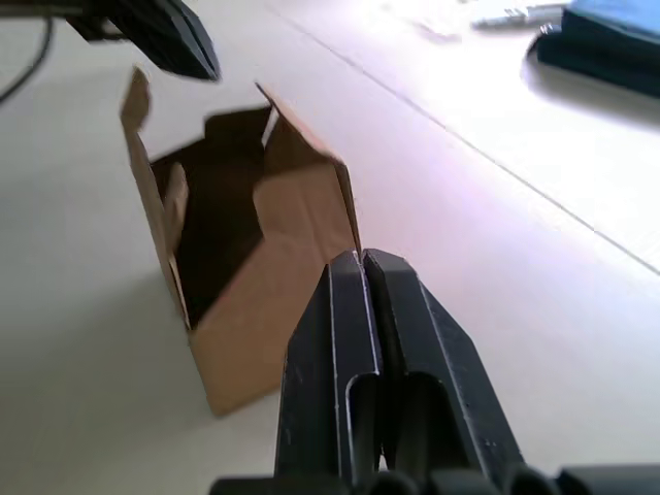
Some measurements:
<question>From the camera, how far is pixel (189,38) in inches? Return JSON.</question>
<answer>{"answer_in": 7.5}</answer>
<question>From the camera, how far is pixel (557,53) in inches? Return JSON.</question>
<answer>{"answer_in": 15.7}</answer>
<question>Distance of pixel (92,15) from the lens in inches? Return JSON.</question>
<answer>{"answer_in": 7.9}</answer>
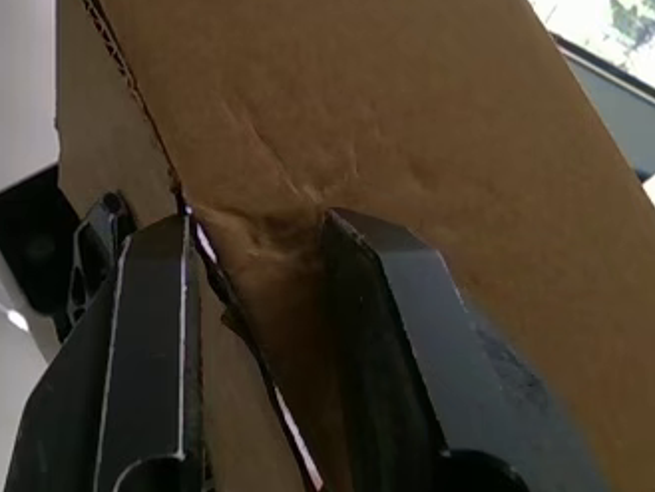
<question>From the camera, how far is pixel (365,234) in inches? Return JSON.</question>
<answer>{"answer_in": 3.4}</answer>
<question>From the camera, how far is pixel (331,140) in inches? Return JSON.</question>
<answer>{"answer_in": 4.4}</answer>
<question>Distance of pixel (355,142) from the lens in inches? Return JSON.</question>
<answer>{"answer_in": 4.5}</answer>
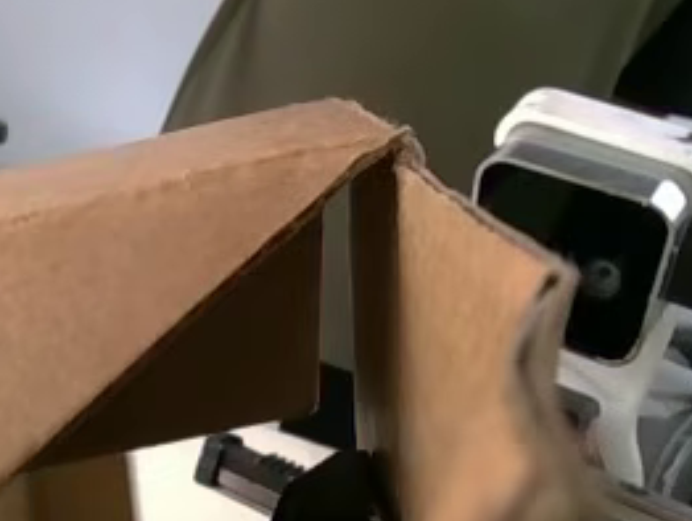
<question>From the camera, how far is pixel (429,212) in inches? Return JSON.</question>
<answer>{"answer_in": 2.6}</answer>
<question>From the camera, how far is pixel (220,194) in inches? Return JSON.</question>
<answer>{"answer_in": 2.5}</answer>
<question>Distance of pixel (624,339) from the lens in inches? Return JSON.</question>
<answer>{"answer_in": 8.1}</answer>
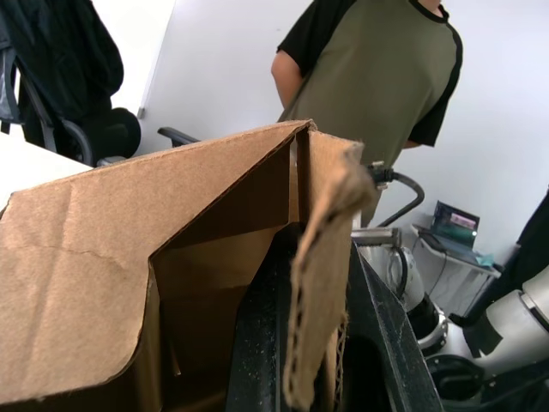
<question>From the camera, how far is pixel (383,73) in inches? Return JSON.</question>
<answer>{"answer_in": 34.3}</answer>
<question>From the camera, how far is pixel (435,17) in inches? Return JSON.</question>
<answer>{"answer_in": 34.3}</answer>
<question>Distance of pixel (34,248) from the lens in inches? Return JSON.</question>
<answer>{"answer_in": 2.6}</answer>
